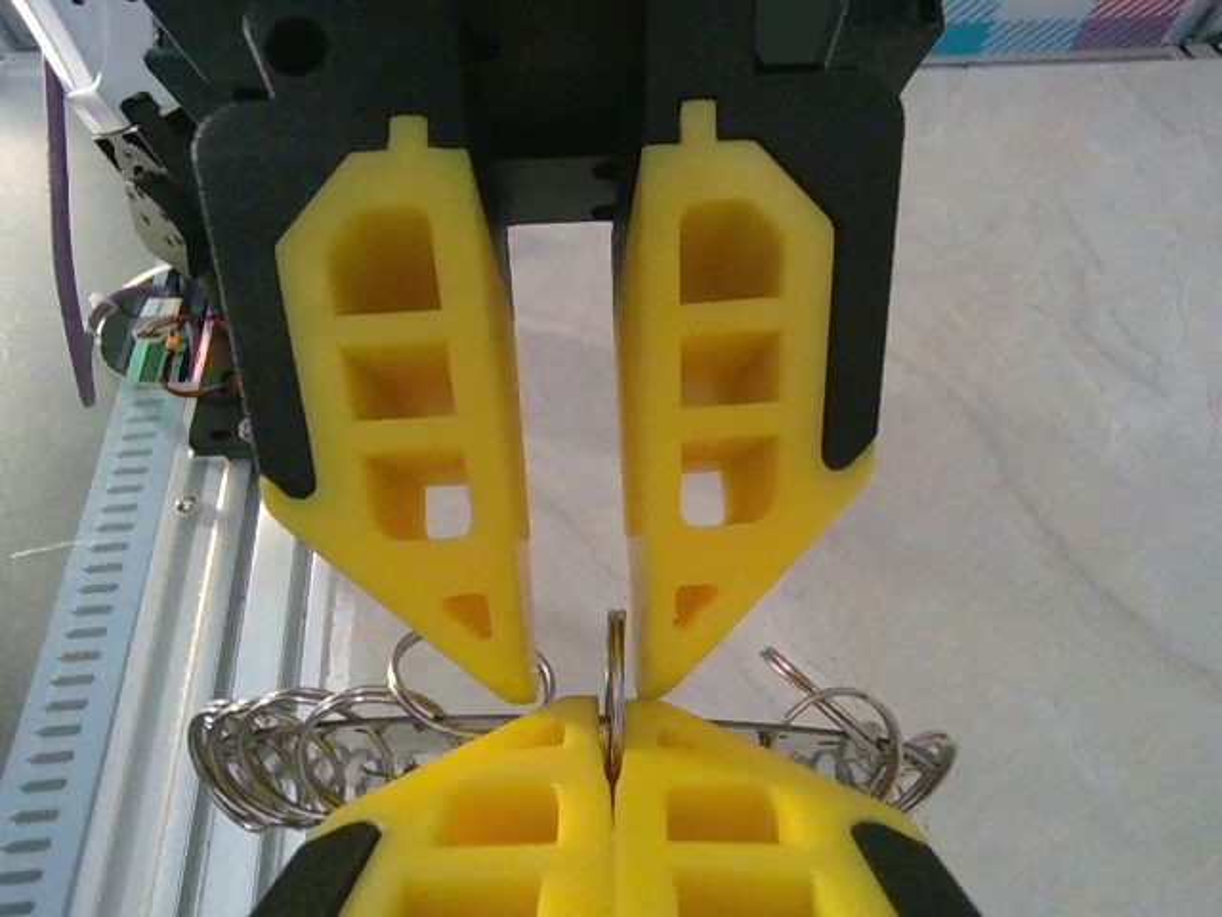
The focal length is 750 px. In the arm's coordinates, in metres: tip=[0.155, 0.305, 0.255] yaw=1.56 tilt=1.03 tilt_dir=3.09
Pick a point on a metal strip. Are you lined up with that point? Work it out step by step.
Metal strip: at (48, 784)
Where the gripper would land, going straight down: (574, 878)
Error right in the image ~ -0.221 m
Error up in the image ~ 0.036 m
Image right, in the arm's axes = (cos(yaw), sin(yaw)) = (cos(1.56), sin(1.56)) = (0.011, 1.000)
Image up, in the arm's axes = (-sin(yaw), cos(yaw)) = (-1.000, 0.011)
Move = error right * image right + error up * image up = -0.221 * (0.011, 1.000) + 0.036 * (-1.000, 0.011) = (-0.038, -0.221) m
Target = tip + move = (0.155, 0.305) + (-0.038, -0.221) = (0.117, 0.084) m
Length of the move = sqrt((-0.038)**2 + (-0.221)**2) = 0.224 m
Lined up (within 0.02 m)? 0.224 >= 0.02, so no
